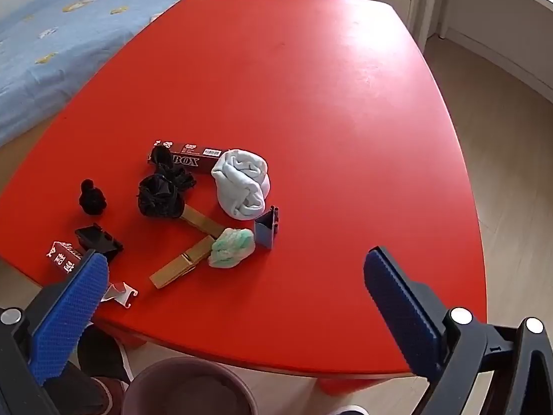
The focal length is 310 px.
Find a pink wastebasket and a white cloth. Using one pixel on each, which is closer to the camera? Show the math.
Pink wastebasket: at (188, 413), depth: about 46.9 cm
White cloth: at (240, 172), depth: about 23.9 cm
Depths: 23.9 < 46.9
Answer: white cloth
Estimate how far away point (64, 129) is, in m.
0.371
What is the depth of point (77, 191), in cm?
29.5
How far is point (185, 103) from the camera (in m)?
0.376
